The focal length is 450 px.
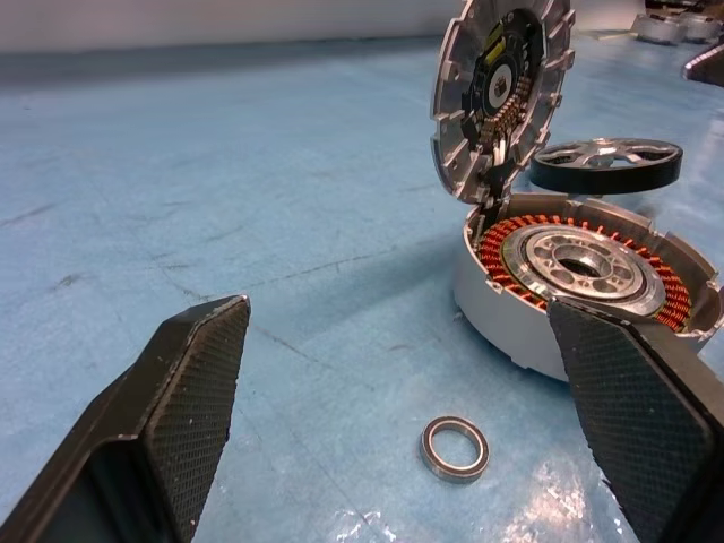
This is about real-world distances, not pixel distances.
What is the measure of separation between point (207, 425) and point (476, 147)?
0.142 meters

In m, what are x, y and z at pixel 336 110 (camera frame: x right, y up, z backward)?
(-0.021, 0.140, -0.379)

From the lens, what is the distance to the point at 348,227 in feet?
0.742

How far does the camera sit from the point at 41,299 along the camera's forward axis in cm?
16.4

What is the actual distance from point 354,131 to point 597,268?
22.2 centimetres

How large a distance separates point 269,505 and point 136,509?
5.8 cm

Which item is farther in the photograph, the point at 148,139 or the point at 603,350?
the point at 148,139

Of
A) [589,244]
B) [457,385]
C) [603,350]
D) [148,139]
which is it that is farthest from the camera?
[148,139]

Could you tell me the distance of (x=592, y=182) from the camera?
0.244 metres

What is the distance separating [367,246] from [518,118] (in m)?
0.087

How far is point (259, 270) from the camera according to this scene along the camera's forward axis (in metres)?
0.192

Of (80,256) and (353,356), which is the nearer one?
(353,356)

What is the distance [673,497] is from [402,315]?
118 mm

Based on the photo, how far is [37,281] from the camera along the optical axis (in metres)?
0.172

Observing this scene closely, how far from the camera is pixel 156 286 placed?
0.575 feet

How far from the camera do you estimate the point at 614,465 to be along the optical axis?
0.256 feet

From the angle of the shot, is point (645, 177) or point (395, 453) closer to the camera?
point (395, 453)

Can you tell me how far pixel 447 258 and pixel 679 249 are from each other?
9.3 cm

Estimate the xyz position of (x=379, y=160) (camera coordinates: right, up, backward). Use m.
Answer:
(0.012, 0.077, -0.299)

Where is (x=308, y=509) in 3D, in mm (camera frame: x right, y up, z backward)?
(-13, -60, -113)

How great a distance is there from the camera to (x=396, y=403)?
0.467 ft

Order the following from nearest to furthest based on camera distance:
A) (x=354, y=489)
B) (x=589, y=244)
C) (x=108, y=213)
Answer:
(x=354, y=489)
(x=589, y=244)
(x=108, y=213)

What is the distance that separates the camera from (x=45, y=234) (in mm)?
198
